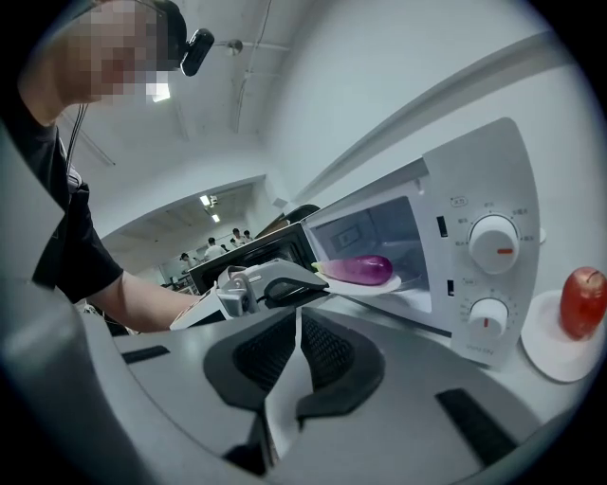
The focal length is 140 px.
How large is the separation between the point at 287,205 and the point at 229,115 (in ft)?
6.860

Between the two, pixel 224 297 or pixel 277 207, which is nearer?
pixel 224 297

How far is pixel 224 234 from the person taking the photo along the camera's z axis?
4.691 meters

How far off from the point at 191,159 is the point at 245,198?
2764 millimetres

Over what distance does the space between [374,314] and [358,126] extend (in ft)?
4.591

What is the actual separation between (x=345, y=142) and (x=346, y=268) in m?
1.429

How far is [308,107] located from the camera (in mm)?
1318

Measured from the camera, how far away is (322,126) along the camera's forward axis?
4.306ft

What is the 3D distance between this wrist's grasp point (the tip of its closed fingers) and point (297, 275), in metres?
0.081

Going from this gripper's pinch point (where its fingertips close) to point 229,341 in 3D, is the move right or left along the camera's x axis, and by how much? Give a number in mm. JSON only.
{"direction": "left", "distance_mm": 25}

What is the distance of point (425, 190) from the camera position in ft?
0.391

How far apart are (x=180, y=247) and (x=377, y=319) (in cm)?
564.3

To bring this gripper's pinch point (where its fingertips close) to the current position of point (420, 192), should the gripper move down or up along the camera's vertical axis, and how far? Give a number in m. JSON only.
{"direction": "up", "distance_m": 0.103}

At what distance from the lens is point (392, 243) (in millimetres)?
470

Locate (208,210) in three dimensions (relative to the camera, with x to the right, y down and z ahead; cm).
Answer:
(-314.9, -94.3, 434.5)

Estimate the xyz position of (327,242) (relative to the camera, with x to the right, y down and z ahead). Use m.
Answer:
(0.082, 0.014, 0.438)

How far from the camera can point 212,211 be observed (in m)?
4.426

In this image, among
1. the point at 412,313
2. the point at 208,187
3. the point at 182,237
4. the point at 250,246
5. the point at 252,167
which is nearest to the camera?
the point at 412,313

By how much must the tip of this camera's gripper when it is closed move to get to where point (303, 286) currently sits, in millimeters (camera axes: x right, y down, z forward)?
(10, 13, 84)

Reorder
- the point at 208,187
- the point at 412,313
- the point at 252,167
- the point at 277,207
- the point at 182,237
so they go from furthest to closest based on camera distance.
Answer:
the point at 182,237
the point at 277,207
the point at 252,167
the point at 208,187
the point at 412,313

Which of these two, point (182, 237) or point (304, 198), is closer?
point (304, 198)

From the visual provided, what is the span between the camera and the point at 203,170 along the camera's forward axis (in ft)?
6.816

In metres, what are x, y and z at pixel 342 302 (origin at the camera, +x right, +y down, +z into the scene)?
(0.116, 0.179, 0.371)

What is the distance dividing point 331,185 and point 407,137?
41.53 inches

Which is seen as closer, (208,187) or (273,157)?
(208,187)

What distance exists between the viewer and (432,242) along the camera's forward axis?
13.3cm

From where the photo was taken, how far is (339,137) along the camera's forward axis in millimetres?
1233
